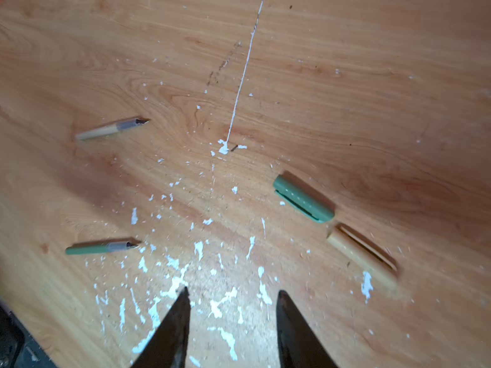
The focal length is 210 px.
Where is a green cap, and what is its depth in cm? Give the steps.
Position in the image: (302, 198)
Edge pixels: (274, 182), (329, 220)
Size in the image = √((329 - 274)² + (220 - 182)²) = 67 px
Physical size ≈ 5.7 cm
Distance from the camera = focal length · physical size / size in the image = 210 · 5.7 / 67 = 17.9 cm
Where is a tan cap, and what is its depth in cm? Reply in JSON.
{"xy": [362, 252], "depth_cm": 17.3}
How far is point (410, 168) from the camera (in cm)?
17.4
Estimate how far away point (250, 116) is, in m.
0.223
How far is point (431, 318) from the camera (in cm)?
16.3
